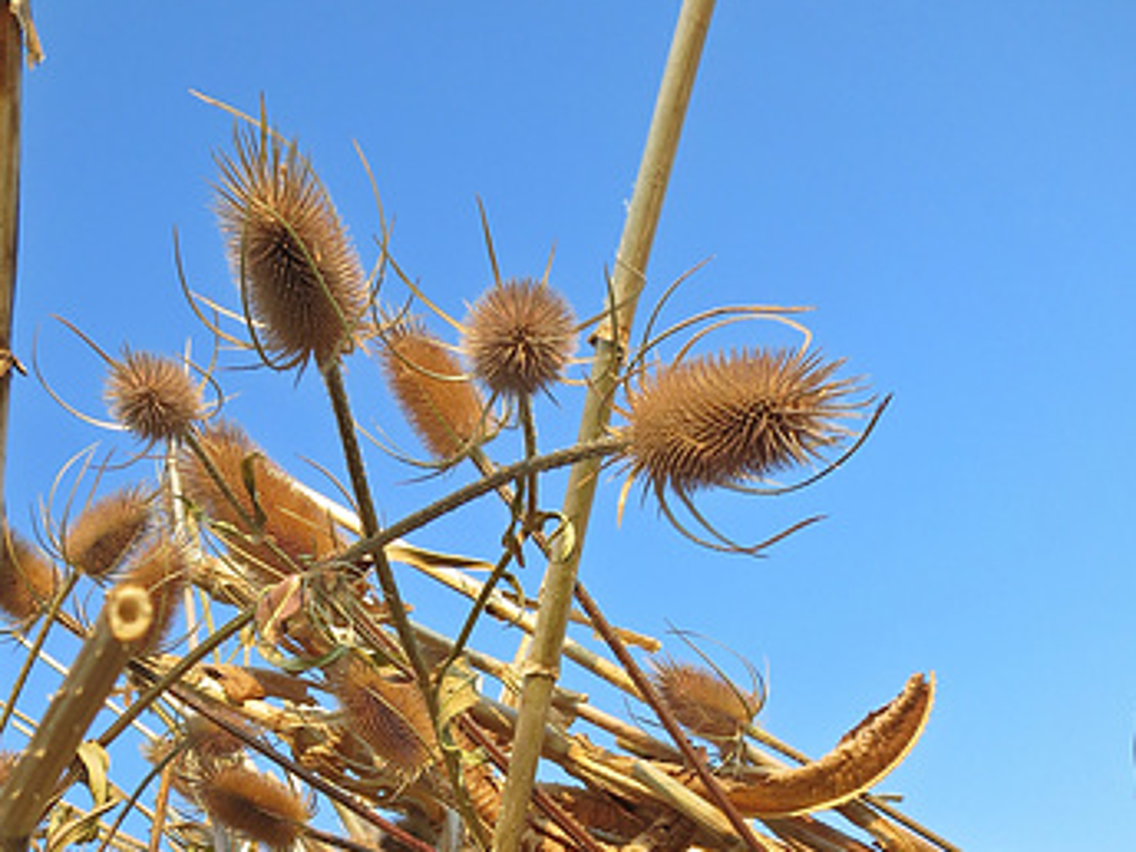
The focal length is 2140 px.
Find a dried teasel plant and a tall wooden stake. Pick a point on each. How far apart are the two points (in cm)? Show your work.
Dried teasel plant: at (288, 255), depth ≈ 63.2 cm
Tall wooden stake: at (586, 467), depth ≈ 65.3 cm
Offset across the image ≈ 10.7 cm
Depth offset = 65.3 − 63.2 = 2.1 cm
Total distance = √(offset across the image² + depth offset²) = √(10.7² + 2.1²) = 10.9 cm
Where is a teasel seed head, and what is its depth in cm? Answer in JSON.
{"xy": [734, 421], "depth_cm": 62.5}
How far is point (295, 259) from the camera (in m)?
0.63
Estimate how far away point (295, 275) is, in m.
0.63
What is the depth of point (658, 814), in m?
0.85
